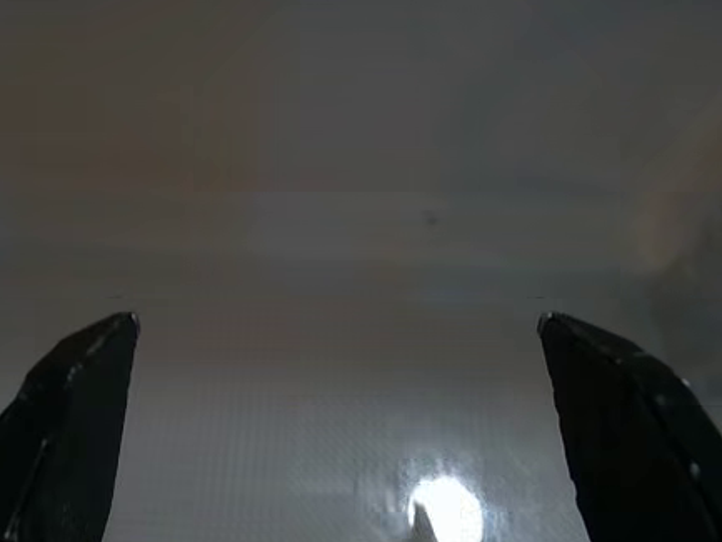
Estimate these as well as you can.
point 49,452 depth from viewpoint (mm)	72
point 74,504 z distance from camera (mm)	78
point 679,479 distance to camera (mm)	75
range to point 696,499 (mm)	73
